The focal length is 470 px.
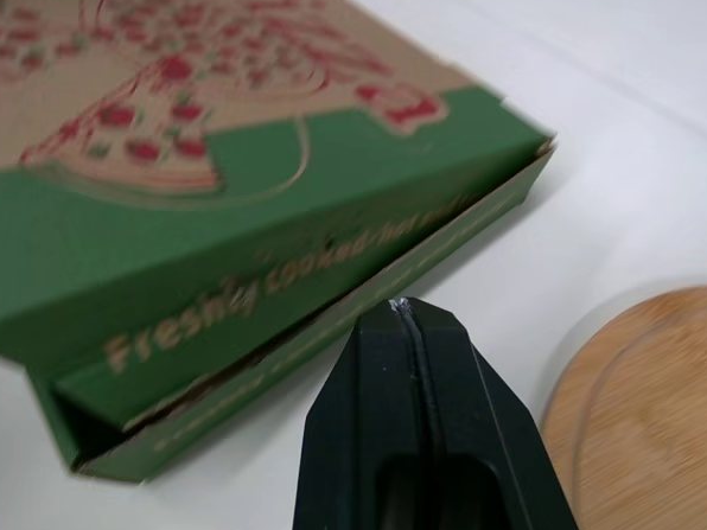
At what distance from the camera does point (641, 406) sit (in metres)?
0.171

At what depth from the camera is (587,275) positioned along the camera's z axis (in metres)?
0.207

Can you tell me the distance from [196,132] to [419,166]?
7.5 centimetres

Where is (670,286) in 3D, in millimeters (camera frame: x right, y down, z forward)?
(143, 10, 202)

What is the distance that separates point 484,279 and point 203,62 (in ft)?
0.493

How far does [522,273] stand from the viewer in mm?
210

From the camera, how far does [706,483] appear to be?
15.7 centimetres

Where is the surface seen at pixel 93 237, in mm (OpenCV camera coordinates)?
(-59, -6, 105)

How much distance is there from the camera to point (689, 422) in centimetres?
16.6

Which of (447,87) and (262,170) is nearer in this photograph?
(262,170)

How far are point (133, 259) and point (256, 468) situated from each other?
104mm

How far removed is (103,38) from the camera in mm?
185

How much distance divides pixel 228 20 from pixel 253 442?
0.604 feet

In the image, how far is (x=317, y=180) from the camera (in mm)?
143

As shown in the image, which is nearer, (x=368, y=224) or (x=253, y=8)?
(x=368, y=224)

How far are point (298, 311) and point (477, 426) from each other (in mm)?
111

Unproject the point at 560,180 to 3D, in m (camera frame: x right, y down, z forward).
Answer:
(0.107, -0.044, 0.237)

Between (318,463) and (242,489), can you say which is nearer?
(318,463)

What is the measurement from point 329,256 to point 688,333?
0.494 feet

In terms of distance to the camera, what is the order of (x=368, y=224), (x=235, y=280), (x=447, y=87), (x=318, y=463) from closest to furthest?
(x=318, y=463) < (x=235, y=280) < (x=368, y=224) < (x=447, y=87)

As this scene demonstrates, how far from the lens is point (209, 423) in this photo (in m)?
0.172

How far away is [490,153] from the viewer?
0.593ft

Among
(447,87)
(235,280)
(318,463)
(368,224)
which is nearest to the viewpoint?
(318,463)
